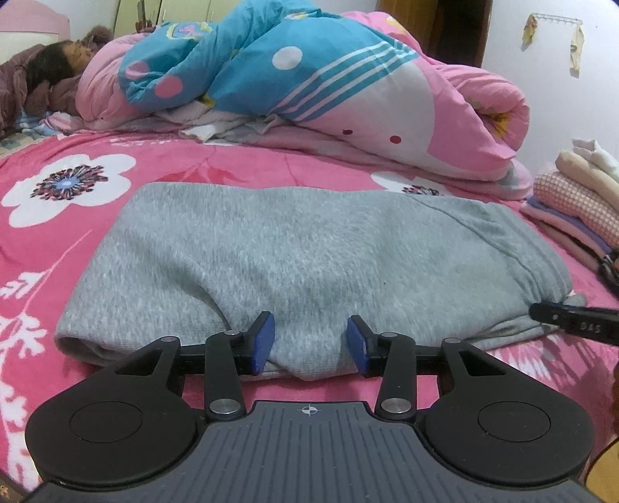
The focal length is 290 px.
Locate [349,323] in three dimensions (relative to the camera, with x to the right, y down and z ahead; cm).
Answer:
(2.0, 3.5, 14.3)

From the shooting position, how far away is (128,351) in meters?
0.110

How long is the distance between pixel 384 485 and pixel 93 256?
200 mm

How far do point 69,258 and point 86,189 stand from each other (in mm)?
180

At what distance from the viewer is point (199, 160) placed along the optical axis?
1.463ft

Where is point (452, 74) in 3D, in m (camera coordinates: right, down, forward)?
(0.337, -0.426, 0.526)

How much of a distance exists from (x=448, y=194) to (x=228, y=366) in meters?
0.598

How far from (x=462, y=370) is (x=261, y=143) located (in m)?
0.588

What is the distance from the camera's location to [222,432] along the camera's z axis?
5.0 centimetres

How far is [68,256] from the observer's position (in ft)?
0.608

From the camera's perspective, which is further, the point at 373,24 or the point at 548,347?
the point at 373,24

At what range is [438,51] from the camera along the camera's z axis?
7.072 ft

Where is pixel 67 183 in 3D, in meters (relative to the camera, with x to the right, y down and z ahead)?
(-0.357, -0.104, 0.303)

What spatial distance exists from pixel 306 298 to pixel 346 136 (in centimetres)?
45.7

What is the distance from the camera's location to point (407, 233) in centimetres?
27.9

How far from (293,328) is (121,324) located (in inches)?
3.66

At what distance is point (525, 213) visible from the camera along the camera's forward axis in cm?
61.0

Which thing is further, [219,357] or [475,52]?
[475,52]

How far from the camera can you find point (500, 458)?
0.036 m

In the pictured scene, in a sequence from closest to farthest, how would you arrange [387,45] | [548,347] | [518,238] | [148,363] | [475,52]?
[148,363]
[548,347]
[518,238]
[387,45]
[475,52]

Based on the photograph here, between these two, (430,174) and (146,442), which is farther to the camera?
(430,174)

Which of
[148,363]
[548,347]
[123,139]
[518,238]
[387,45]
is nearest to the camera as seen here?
[148,363]

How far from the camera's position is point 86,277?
5.25 inches
